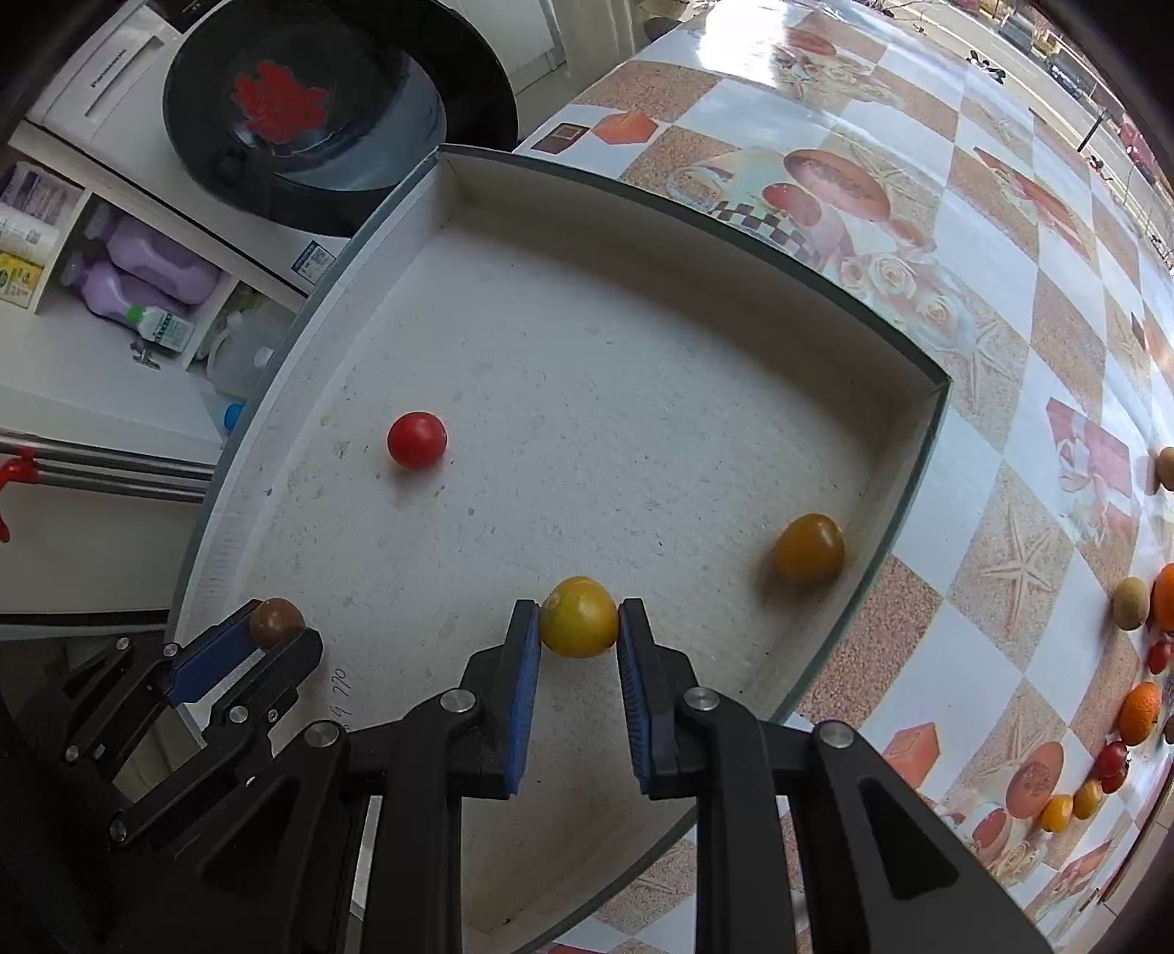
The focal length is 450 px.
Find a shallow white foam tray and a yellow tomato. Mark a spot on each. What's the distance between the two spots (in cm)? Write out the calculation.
Shallow white foam tray: at (660, 219), depth ≈ 12.5 cm
Yellow tomato: at (580, 618), depth ≈ 11.4 cm
Gap across the image ≈ 12.5 cm
Depth gap = 12.5 − 11.4 = 1.1 cm
Total distance = √(gap across the image² + depth gap²) = √(12.5² + 1.1²) = 12.5 cm
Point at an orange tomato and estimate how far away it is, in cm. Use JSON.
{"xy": [809, 547], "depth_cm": 11.5}
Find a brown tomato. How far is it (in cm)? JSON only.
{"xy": [277, 622], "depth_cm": 13.6}
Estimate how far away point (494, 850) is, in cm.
13.7
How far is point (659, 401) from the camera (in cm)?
14.3
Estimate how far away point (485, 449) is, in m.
0.152
